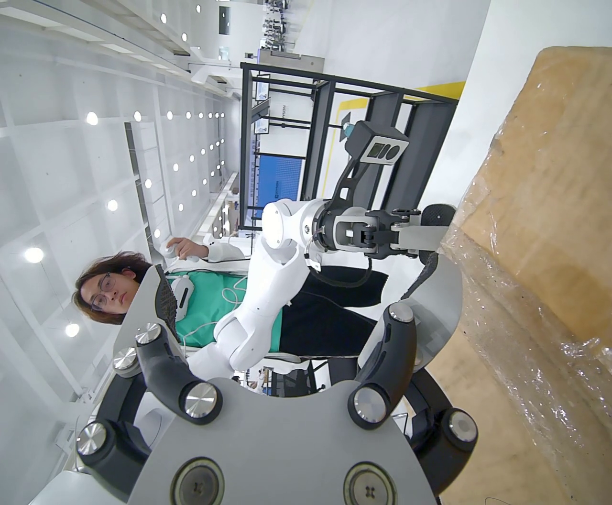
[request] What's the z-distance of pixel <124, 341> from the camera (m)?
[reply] About 0.081 m.
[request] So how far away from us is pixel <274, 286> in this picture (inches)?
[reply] About 16.2 in.
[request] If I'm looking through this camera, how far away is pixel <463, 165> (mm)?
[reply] About 331 mm.
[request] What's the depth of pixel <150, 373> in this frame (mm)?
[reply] About 68 mm.
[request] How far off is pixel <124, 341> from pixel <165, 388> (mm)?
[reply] About 31 mm.
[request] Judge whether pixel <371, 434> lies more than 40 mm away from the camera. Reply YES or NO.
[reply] YES.
